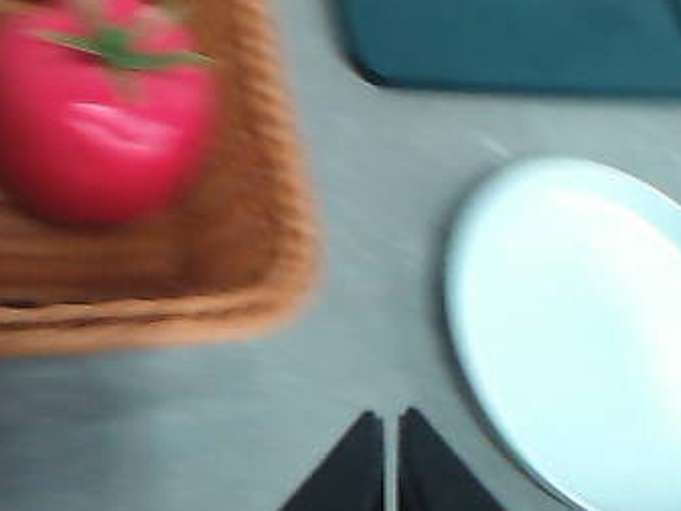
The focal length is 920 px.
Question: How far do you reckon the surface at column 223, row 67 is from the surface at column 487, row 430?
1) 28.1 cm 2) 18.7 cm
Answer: 2

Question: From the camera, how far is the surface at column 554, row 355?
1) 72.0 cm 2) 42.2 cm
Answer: 2

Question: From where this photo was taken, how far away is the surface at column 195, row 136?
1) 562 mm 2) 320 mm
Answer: 2

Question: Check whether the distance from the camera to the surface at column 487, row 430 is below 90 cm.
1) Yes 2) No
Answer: 1

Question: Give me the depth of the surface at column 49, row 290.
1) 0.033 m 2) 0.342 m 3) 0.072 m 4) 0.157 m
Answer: 2

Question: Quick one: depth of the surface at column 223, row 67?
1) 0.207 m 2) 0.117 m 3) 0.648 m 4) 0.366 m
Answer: 4

